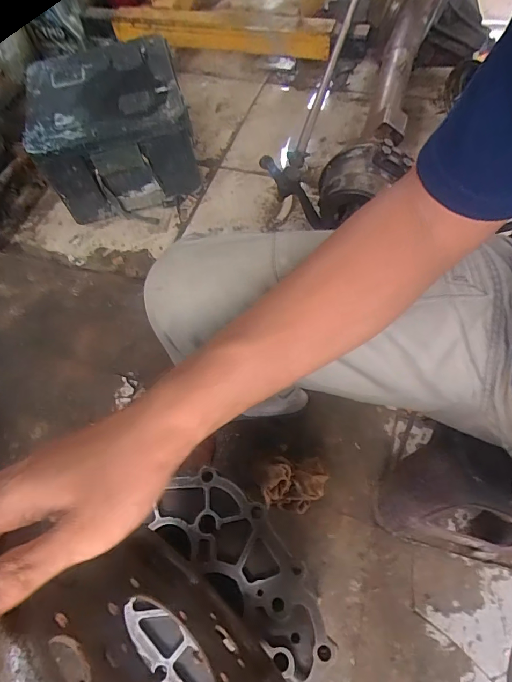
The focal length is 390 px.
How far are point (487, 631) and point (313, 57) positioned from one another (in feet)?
4.580

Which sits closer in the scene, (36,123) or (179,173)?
(36,123)

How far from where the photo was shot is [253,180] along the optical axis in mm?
1070

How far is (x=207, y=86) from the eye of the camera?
4.069ft

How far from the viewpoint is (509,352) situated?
0.348m

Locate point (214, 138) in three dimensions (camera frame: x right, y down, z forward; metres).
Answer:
(-0.121, -0.592, 1.143)

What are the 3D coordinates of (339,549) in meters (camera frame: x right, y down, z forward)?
(0.139, 0.348, 0.652)

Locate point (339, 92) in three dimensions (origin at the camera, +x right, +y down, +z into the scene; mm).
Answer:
(256, -758, 1193)

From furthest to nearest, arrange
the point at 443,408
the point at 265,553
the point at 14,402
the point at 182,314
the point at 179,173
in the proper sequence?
1. the point at 179,173
2. the point at 14,402
3. the point at 265,553
4. the point at 443,408
5. the point at 182,314

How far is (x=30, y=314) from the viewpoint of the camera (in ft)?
2.934

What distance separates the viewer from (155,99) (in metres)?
0.869

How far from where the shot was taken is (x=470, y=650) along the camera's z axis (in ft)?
1.901

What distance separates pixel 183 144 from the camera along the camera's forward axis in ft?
3.019

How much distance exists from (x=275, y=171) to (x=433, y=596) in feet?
2.783

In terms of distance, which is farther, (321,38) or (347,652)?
(321,38)

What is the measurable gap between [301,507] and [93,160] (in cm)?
84.2

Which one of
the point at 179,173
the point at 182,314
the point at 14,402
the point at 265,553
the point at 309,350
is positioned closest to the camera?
the point at 309,350

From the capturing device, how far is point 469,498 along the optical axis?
449 millimetres

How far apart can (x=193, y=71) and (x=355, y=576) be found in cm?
144.3

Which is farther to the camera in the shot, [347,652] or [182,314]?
[347,652]

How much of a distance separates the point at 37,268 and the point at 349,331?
926 millimetres

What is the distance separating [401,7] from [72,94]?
0.853 meters

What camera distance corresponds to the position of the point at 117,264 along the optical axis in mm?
960
